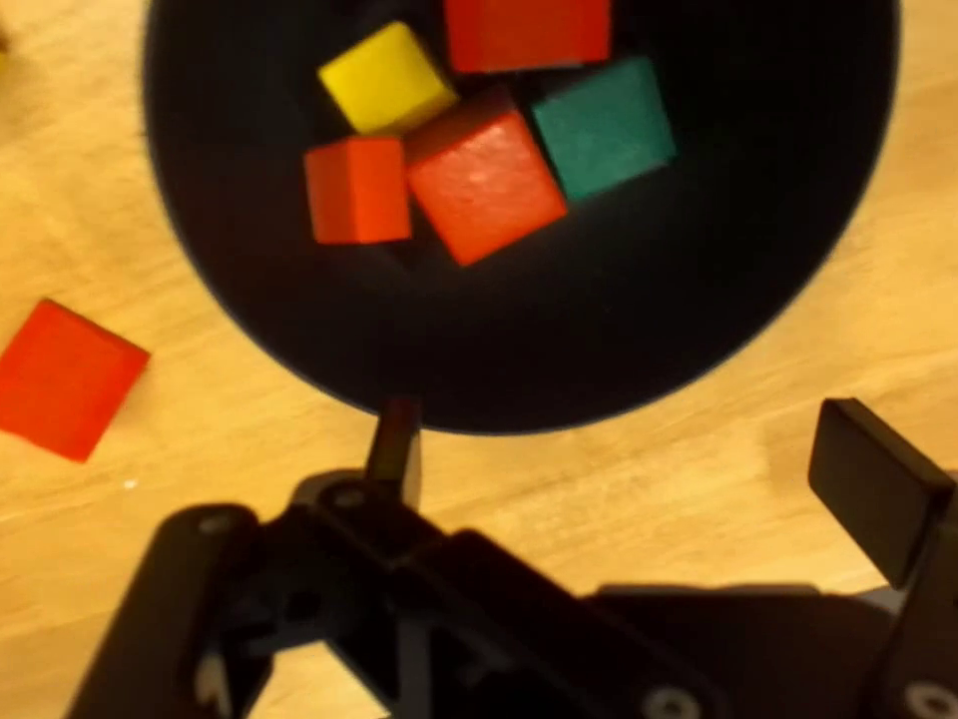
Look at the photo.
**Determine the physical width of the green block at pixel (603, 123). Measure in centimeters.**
about 3.4 cm

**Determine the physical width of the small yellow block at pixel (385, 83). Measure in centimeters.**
about 2.8 cm

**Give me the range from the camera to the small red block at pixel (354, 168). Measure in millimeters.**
about 195 mm

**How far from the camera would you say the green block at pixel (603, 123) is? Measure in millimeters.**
about 204 mm

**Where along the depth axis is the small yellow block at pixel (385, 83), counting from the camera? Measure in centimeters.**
about 20.2 cm

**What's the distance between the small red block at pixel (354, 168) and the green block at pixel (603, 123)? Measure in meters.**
about 0.070 m

